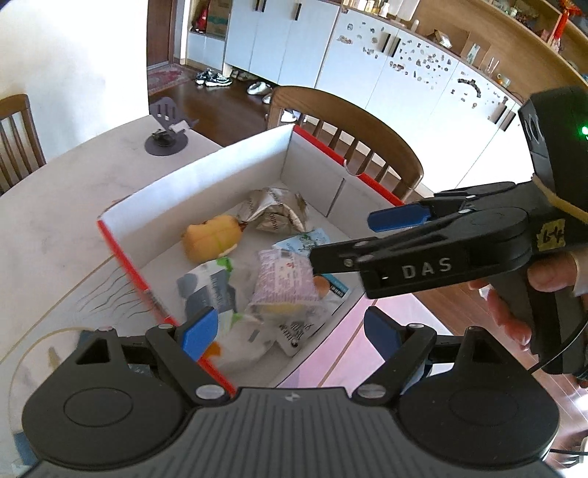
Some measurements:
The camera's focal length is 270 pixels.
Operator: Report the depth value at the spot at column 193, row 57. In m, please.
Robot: 2.27 m
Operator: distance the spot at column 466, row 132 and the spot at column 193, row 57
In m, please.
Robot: 2.64 m
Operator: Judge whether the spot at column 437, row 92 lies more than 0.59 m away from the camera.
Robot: yes
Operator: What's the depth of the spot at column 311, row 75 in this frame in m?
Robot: 1.76 m
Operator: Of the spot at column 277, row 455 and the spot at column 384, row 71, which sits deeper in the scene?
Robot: the spot at column 384, row 71
